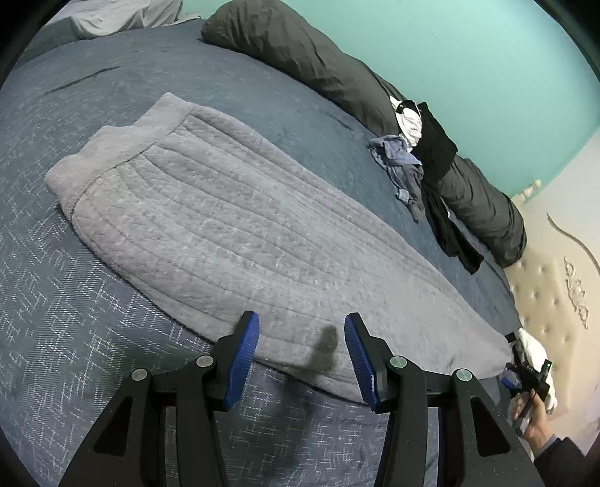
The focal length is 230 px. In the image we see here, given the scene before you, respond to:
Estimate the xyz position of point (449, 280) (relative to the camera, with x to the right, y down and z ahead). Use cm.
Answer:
(32.5, 6.3, 42.7)

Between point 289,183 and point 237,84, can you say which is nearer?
point 289,183

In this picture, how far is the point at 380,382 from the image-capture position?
2.63 inches

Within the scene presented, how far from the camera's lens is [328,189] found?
0.808ft

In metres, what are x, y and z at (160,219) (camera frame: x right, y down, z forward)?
(-0.088, -0.020, 0.122)

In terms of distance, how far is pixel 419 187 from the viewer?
1.613ft

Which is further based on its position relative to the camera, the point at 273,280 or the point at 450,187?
the point at 450,187

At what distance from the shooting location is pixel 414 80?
2.295 feet

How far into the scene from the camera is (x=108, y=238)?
97 mm

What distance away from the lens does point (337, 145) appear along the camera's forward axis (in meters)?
0.42

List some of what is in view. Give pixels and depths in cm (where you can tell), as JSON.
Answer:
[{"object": "grey ribbed fleece garment", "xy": [225, 225], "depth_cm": 15.1}, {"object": "tufted cream headboard", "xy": [544, 285]}, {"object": "rolled dark duvet", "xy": [319, 64], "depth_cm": 51.6}, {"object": "blue patterned bedspread", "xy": [75, 300]}]

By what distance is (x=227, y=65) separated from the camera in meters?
0.40

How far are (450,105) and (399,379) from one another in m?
1.18

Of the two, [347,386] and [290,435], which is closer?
[290,435]

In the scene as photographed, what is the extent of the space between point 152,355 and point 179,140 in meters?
0.16

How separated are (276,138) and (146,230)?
0.849 ft

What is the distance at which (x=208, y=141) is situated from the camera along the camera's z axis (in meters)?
0.17

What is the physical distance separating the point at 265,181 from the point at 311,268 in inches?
3.47
